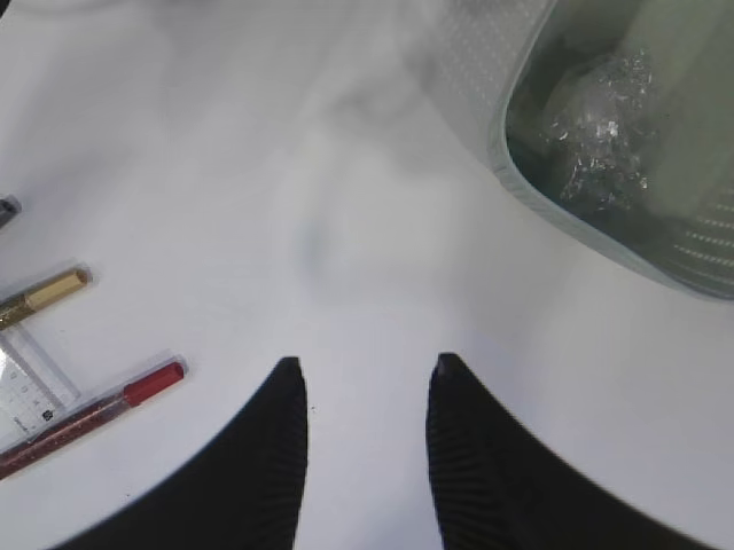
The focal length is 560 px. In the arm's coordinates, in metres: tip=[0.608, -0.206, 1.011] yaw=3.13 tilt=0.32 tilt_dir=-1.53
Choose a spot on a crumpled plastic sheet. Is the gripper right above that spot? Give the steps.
Crumpled plastic sheet: at (595, 119)
Going straight down, the gripper lands at: (363, 258)
Offset right in the image ≈ 0.122 m
Offset up in the image ≈ 0.076 m
Image right, in the arm's axes = (cos(yaw), sin(yaw)) = (cos(3.13), sin(3.13)) = (-1.000, 0.012)
Image up, in the arm's axes = (-sin(yaw), cos(yaw)) = (-0.012, -1.000)
Move = offset right × image right + offset up × image up = 0.122 × (-1.000, 0.012) + 0.076 × (-0.012, -1.000) = (-0.123, -0.075) m
Target = tip + move = (0.608, -0.206) + (-0.123, -0.075) = (0.485, -0.281) m
Length of the move = √((-0.123)² + (-0.075)²) = 0.144 m
Lined up (within 0.02 m)? 0.144 ≥ 0.02, so no
